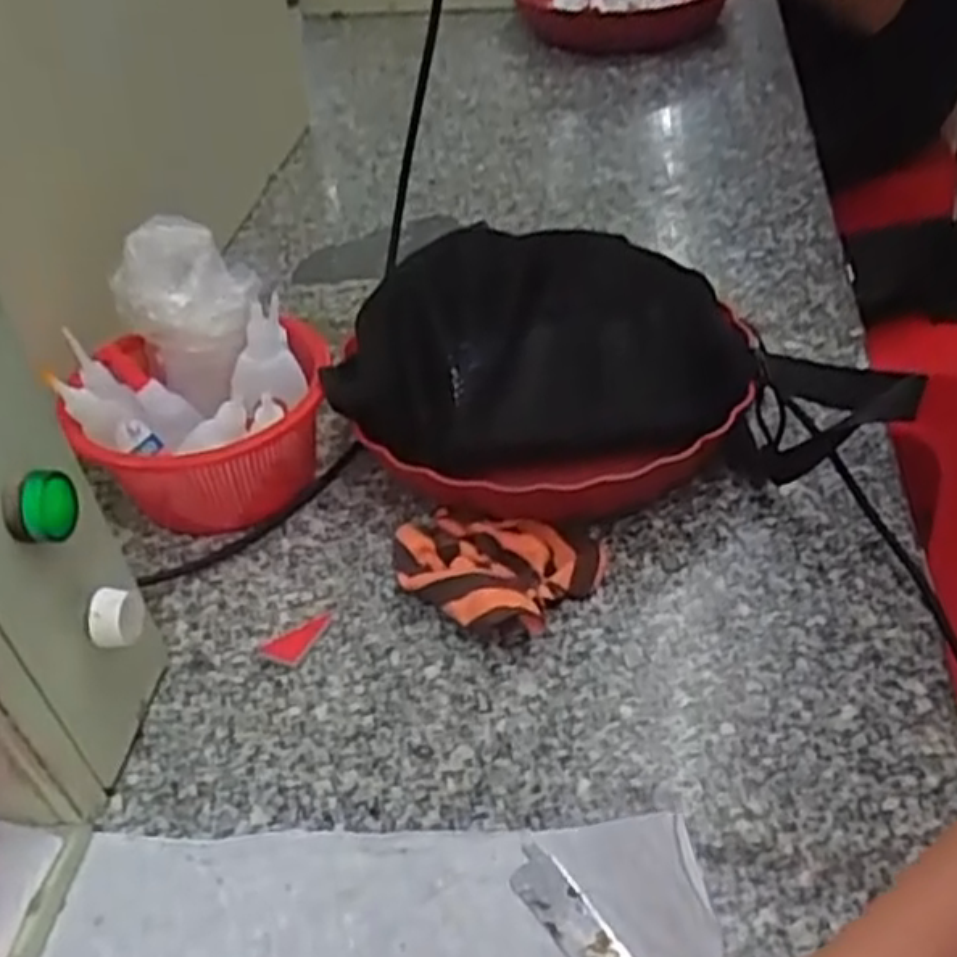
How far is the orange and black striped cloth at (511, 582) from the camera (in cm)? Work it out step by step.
Edges: (392, 555), (602, 579)
Real span ≈ 11.2 cm
Apparent span = √((602 - 392)² + (579 - 555)²) = 211 px
Focal length ≈ 1020 px
Distance from the camera = focal length × real span / apparent span = 1020 × 11.2 / 211 = 54.1 cm
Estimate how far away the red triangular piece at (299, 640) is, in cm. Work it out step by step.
Edges: (261, 655), (330, 619)
Real span ≈ 4.1 cm
Apparent span = √((330 - 261)² + (655 - 619)²) = 78 px
Distance from the camera = focal length × real span / apparent span = 1020 × 4.1 / 78 = 53.6 cm
